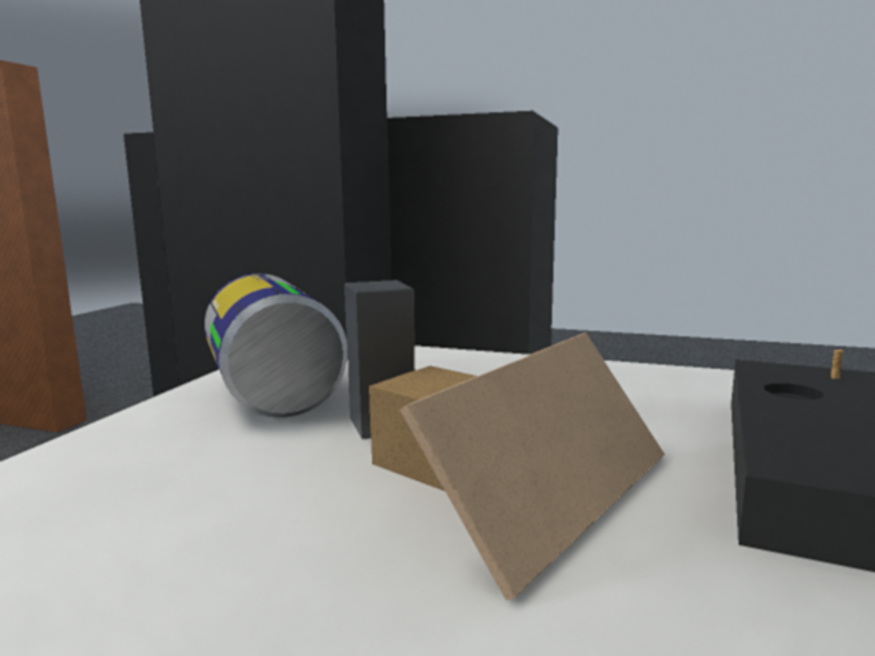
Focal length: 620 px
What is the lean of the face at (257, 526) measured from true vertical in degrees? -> About 90 degrees.
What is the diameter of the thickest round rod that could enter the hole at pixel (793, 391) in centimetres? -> About 3 cm.
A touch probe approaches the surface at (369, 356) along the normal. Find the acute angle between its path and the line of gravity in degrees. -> About 90 degrees.
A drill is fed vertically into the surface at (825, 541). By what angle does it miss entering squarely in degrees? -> About 90 degrees.
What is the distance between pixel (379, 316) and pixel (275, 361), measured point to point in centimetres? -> About 7 cm.
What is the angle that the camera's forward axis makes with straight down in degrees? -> About 77 degrees.
